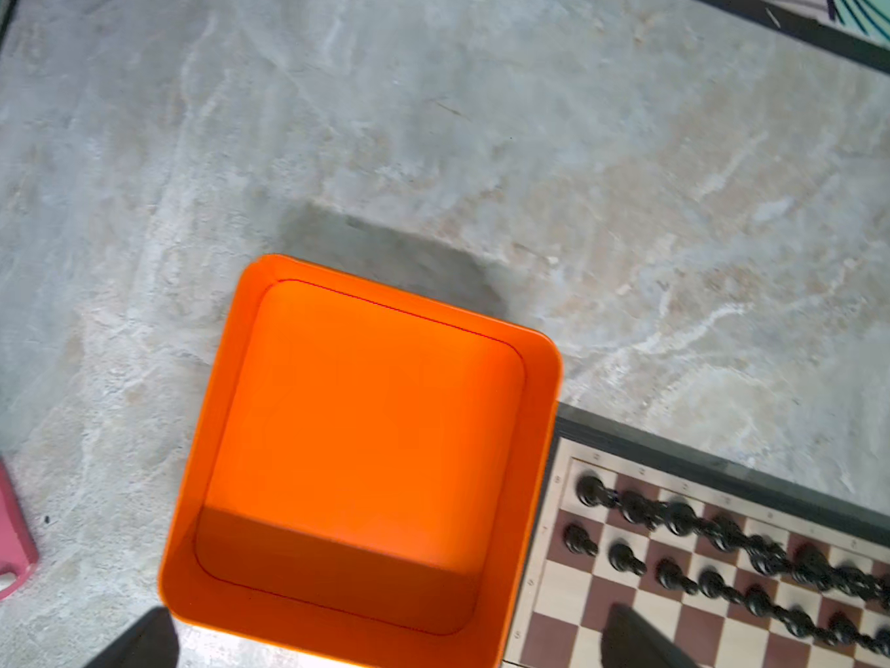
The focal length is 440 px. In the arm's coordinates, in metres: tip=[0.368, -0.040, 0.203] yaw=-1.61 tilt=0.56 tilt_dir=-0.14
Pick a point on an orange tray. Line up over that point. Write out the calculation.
Orange tray: at (352, 525)
Where the gripper would land: (365, 484)
Error right in the picture ≈ -0.009 m
Error up in the picture ≈ -0.024 m
Picture right, in the arm's axes = (cos(yaw), sin(yaw)) = (cos(-1.61), sin(-1.61)) = (-0.039, -0.999)
Picture up, in the arm's axes = (-sin(yaw), cos(yaw)) = (0.999, -0.039)
Move = error right · picture right + error up · picture up = -0.009 · (-0.039, -0.999) + (-0.024) · (0.999, -0.039) = (-0.024, 0.010) m
New position = tip + move = (0.368, -0.040) + (-0.024, 0.010) = (0.344, -0.030) m
Distance to move = √((-0.024)² + 0.010²) = 0.026 m
Already lined up (within 0.02 m)? 0.026 ≥ 0.02, so no
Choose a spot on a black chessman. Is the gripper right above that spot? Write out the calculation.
Black chessman: at (579, 541)
Where the gripper would land: (365, 484)
Error right in the picture ≈ 0.129 m
Error up in the picture ≈ -0.031 m
Picture right, in the arm's axes = (cos(yaw), sin(yaw)) = (cos(-1.61), sin(-1.61)) = (-0.039, -0.999)
Picture up, in the arm's axes = (-sin(yaw), cos(yaw)) = (0.999, -0.039)
Move = error right · picture right + error up · picture up = 0.129 · (-0.039, -0.999) + (-0.031) · (0.999, -0.039) = (-0.036, -0.128) m
New position = tip + move = (0.368, -0.040) + (-0.036, -0.128) = (0.332, -0.168) m
Distance to move = √((-0.036)² + (-0.128)²) = 0.133 m
Lined up (within 0.02 m)? 0.133 ≥ 0.02, so no
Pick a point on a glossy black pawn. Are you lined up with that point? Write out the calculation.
Glossy black pawn: at (623, 560)
Where the gripper would land: (365, 484)
Error right in the picture ≈ 0.157 m
Error up in the picture ≈ -0.043 m
Picture right, in the arm's axes = (cos(yaw), sin(yaw)) = (cos(-1.61), sin(-1.61)) = (-0.039, -0.999)
Picture up, in the arm's axes = (-sin(yaw), cos(yaw)) = (0.999, -0.039)
Move = error right · picture right + error up · picture up = 0.157 · (-0.039, -0.999) + (-0.043) · (0.999, -0.039) = (-0.049, -0.155) m
New position = tip + move = (0.368, -0.040) + (-0.049, -0.155) = (0.319, -0.195) m
Distance to move = √((-0.049)² + (-0.155)²) = 0.163 m
Lined up (within 0.02 m)? 0.163 ≥ 0.02, so no
